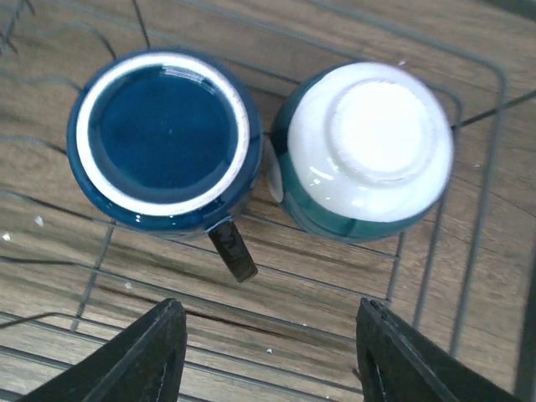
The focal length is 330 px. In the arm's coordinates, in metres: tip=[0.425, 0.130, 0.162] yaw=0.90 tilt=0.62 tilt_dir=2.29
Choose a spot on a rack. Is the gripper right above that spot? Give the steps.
Rack: pixel (473, 252)
Going straight down, the gripper lands at: (246, 282)
Error right in the picture ≈ 0.178 m
Error up in the picture ≈ 0.021 m
Picture right, in the arm's axes = (cos(yaw), sin(yaw)) = (cos(0.90), sin(0.90)) = (0.622, 0.783)
Picture up, in the arm's axes = (-sin(yaw), cos(yaw)) = (-0.783, 0.622)
Move = error right × picture right + error up × picture up = 0.178 × (0.622, 0.783) + 0.021 × (-0.783, 0.622) = (0.094, 0.152) m
Goal = tip + move = (0.425, 0.130) + (0.094, 0.152) = (0.519, 0.282) m
Distance to move = √(0.094² + 0.152²) = 0.179 m
Lined up (within 0.02 m)? 0.179 ≥ 0.02, so no
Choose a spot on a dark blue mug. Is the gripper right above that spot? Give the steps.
Dark blue mug: pixel (163, 138)
Going straight down, the gripper lands at: (246, 282)
Error right in the picture ≈ -0.042 m
Error up in the picture ≈ 0.067 m
Picture right, in the arm's axes = (cos(yaw), sin(yaw)) = (cos(0.90), sin(0.90)) = (0.622, 0.783)
Picture up, in the arm's axes = (-sin(yaw), cos(yaw)) = (-0.783, 0.622)
Move = error right × picture right + error up × picture up = -0.042 × (0.622, 0.783) + 0.067 × (-0.783, 0.622) = (-0.079, 0.009) m
Goal = tip + move = (0.425, 0.130) + (-0.079, 0.009) = (0.346, 0.139) m
Distance to move = √((-0.079)² + 0.009²) = 0.080 m
Lined up (within 0.02 m)? 0.080 ≥ 0.02, so no
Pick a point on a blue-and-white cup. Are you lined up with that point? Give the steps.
Blue-and-white cup: pixel (364, 151)
Going straight down, the gripper lands at: (246, 282)
Error right in the picture ≈ 0.054 m
Error up in the picture ≈ 0.071 m
Picture right, in the arm's axes = (cos(yaw), sin(yaw)) = (cos(0.90), sin(0.90)) = (0.622, 0.783)
Picture up, in the arm's axes = (-sin(yaw), cos(yaw)) = (-0.783, 0.622)
Move = error right × picture right + error up × picture up = 0.054 × (0.622, 0.783) + 0.071 × (-0.783, 0.622) = (-0.022, 0.086) m
Goal = tip + move = (0.425, 0.130) + (-0.022, 0.086) = (0.403, 0.216) m
Distance to move = √((-0.022)² + 0.086²) = 0.089 m
Lined up (within 0.02 m)? 0.089 ≥ 0.02, so no
